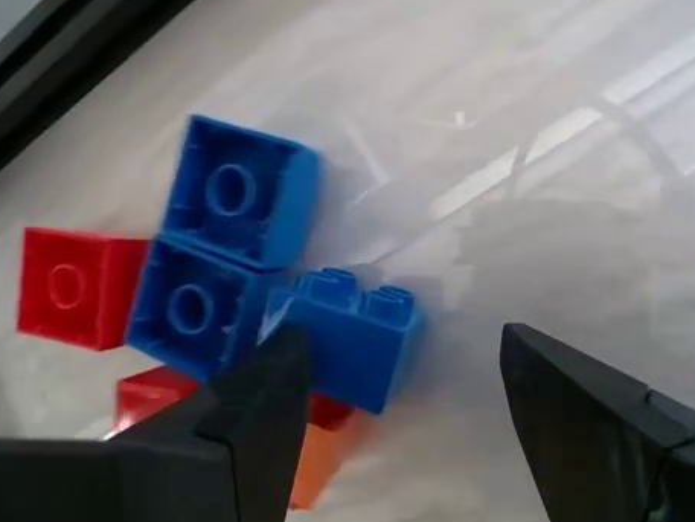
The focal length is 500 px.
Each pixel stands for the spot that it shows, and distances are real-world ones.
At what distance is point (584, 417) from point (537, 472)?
0.89 inches

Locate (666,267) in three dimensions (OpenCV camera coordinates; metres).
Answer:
(0.075, 0.002, 0.115)

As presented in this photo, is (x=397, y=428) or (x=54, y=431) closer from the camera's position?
(x=397, y=428)

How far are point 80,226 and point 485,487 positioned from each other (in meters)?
0.151

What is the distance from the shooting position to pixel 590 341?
121 mm

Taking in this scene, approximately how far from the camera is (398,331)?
0.347 ft

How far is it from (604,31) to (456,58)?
1.38 inches

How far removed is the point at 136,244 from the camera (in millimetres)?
142

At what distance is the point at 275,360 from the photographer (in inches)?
3.32

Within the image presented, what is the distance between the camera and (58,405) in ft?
0.565

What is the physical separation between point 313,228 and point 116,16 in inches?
3.40

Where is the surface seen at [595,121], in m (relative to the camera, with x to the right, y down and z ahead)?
(0.060, -0.034, 0.119)

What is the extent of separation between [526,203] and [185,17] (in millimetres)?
116

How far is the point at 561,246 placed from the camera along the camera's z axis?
122 mm

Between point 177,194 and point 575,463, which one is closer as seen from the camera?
point 575,463

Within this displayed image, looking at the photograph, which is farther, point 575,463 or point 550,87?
point 550,87

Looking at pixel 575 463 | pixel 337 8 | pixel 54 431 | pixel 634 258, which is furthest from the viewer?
pixel 54 431

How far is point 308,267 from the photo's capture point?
142 mm

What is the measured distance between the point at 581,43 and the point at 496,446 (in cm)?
10.3

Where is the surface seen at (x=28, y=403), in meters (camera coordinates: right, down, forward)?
(-0.115, 0.051, 0.176)

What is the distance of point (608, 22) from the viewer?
0.385 feet

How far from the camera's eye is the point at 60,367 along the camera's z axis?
0.563 feet

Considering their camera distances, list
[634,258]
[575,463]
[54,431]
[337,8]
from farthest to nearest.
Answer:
[54,431] > [337,8] > [634,258] > [575,463]
